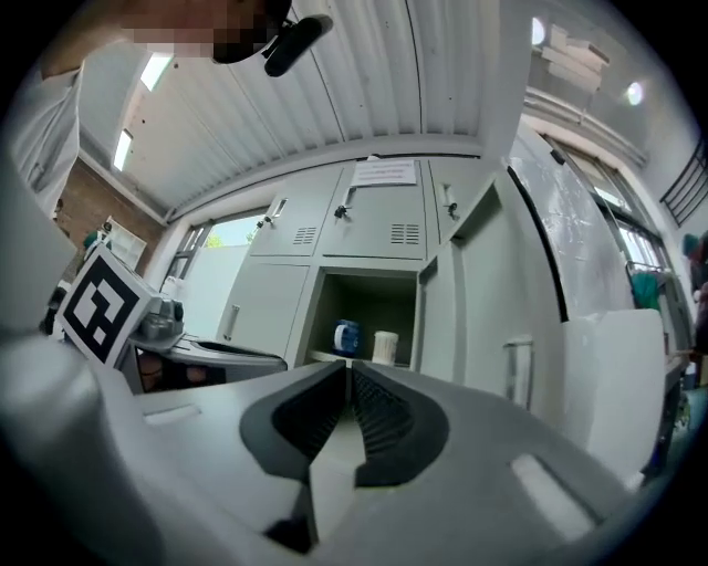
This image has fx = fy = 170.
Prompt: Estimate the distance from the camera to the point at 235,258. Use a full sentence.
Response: The point at 235,258 lies at roughly 178.2 cm from the camera.

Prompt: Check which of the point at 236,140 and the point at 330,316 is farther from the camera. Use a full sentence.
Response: Comparing the point at 236,140 with the point at 330,316, the object at greater depth is the point at 236,140.

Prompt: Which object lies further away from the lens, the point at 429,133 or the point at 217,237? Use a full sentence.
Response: Between the point at 429,133 and the point at 217,237, the more distant from the lens is the point at 217,237.

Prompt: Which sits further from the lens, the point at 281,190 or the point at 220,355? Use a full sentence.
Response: Of the point at 220,355 and the point at 281,190, the more remote from the camera is the point at 281,190.

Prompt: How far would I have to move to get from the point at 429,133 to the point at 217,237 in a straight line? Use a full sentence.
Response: The distance from the point at 429,133 to the point at 217,237 is 308.6 cm.

